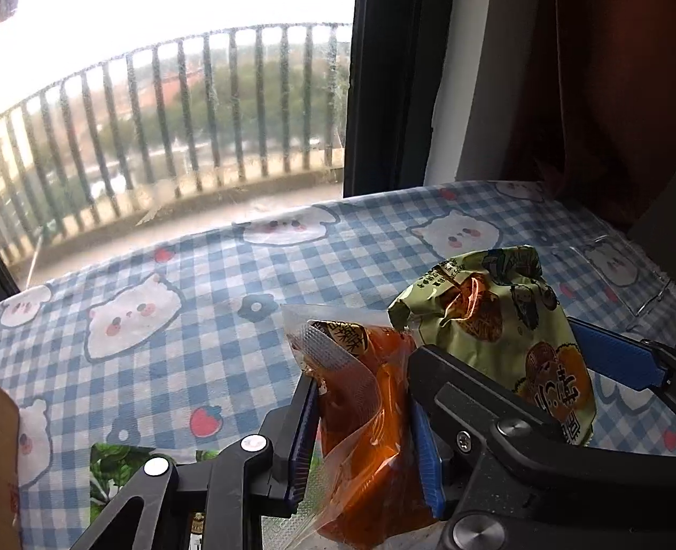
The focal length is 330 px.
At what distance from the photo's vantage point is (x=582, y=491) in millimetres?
33

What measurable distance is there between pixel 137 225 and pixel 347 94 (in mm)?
430

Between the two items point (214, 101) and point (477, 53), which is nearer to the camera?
point (477, 53)

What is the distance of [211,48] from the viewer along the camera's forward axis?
38.0 centimetres

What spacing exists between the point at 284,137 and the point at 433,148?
0.831 feet

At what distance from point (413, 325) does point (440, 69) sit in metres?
0.49

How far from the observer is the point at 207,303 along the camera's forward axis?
263 mm

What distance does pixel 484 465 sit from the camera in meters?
0.05

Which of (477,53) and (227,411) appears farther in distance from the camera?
(477,53)

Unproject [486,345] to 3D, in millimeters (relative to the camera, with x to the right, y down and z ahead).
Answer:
(45, 21, 90)

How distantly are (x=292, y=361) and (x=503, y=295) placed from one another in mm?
160

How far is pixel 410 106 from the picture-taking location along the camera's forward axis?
0.47m

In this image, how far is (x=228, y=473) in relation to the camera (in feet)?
0.19

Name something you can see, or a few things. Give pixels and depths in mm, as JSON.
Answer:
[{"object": "orange sauce packet", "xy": [370, 409], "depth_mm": 97}, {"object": "leaf-printed packet", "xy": [119, 467], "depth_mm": 139}]

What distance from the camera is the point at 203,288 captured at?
276 mm

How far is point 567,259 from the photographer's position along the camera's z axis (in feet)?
1.06

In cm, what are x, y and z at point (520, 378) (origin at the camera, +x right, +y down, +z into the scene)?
(5.9, 3.3, 9.1)
